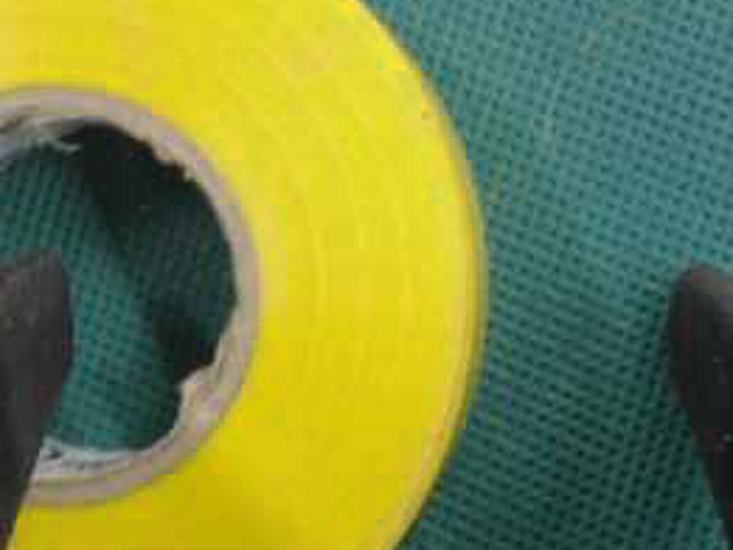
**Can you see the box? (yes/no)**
No.

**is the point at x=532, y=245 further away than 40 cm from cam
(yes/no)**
No.

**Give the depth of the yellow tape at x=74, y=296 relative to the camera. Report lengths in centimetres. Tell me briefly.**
That's 17.7 cm.

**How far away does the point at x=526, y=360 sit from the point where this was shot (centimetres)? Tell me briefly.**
Approximately 17.2 cm.

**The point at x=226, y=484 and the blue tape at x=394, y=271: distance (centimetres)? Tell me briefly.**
This image doesn't seem to have a blue tape in it.

